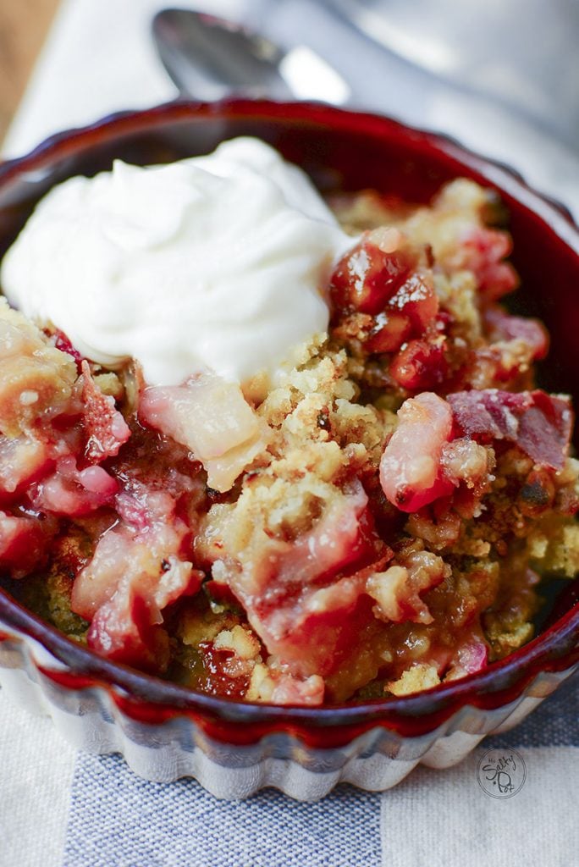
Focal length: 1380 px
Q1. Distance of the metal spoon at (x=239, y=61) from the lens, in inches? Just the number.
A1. 15.1

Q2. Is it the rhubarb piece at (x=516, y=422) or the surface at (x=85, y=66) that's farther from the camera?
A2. surface at (x=85, y=66)

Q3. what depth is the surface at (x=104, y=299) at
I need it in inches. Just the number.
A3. 10.5

